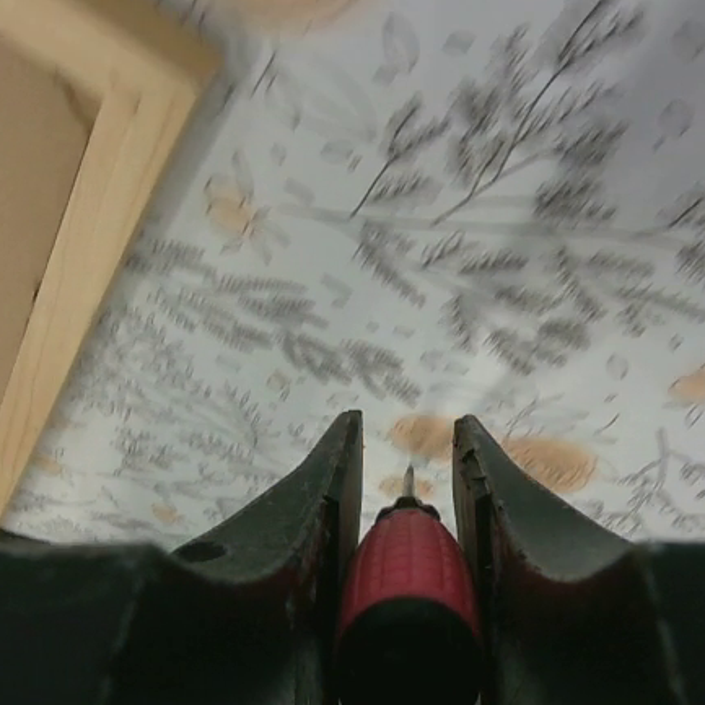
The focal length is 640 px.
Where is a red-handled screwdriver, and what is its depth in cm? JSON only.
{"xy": [407, 655], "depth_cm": 8.4}
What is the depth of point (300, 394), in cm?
21.8
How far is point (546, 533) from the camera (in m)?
0.081
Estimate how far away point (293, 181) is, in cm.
15.1
